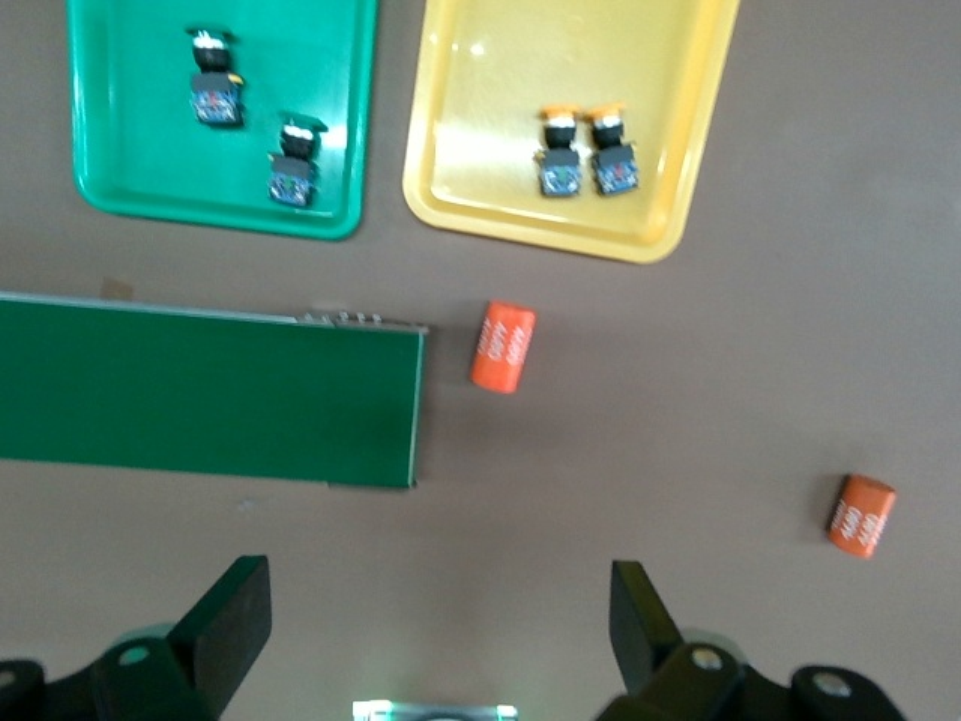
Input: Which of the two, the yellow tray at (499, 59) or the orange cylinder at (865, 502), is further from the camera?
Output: the orange cylinder
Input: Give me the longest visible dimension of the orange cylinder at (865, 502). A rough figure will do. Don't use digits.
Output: nine centimetres
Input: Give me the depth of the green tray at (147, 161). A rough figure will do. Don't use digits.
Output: fifty-three centimetres
